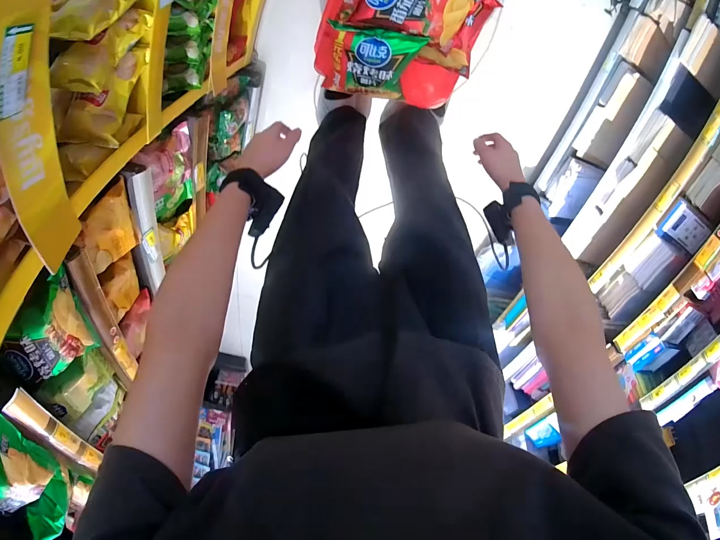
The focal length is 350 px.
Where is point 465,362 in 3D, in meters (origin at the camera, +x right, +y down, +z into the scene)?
(0.132, 0.120, 0.419)

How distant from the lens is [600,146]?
91.2 centimetres

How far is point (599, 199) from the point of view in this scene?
2.883 ft

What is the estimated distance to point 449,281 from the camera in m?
0.514

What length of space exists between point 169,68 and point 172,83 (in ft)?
0.126

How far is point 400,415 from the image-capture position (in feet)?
1.168

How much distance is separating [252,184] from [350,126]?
626 millimetres

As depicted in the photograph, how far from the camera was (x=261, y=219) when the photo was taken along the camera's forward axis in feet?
1.499

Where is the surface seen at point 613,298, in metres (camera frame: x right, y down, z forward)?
(0.752, 0.092, 0.837)

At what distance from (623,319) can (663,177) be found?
47.2 centimetres

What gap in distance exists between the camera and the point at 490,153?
50.5 centimetres

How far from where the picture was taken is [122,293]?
23.91 inches

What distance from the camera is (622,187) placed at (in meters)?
0.804

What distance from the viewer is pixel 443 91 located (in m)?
0.619

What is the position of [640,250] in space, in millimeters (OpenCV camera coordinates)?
(780, -49, 737)
